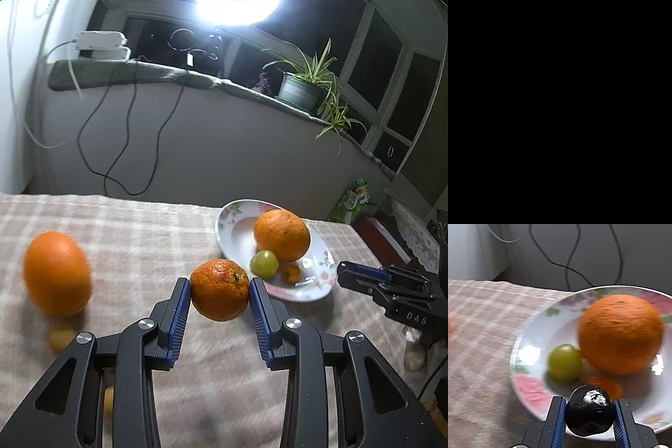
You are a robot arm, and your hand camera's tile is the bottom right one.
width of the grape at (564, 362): 3 centimeters
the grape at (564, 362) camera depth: 20 centimeters
